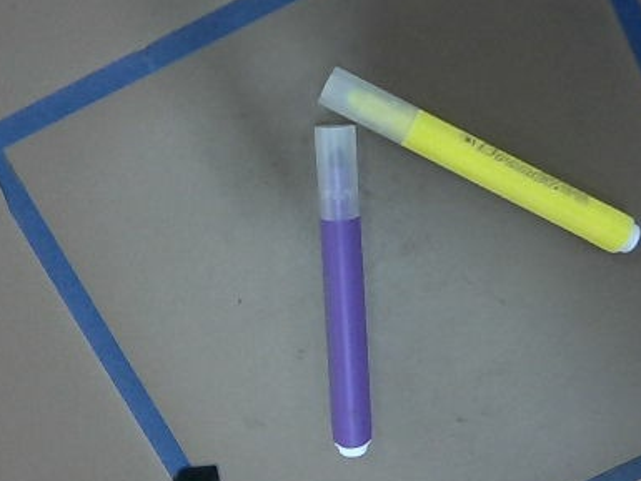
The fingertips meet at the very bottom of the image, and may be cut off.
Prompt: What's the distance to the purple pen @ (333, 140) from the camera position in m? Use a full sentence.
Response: Looking through the camera, the purple pen @ (333, 140) is about 0.287 metres away.

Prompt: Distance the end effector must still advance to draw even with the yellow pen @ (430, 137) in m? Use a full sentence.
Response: Depth-wise, along the approach, the yellow pen @ (430, 137) lies in front of the fingers by 0.132 metres.

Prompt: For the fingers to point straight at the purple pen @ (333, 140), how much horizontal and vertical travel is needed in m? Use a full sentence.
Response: Pointing the fingers straight at the purple pen @ (333, 140) calls for a shift of 0.035 metres left and 0.066 metres up.

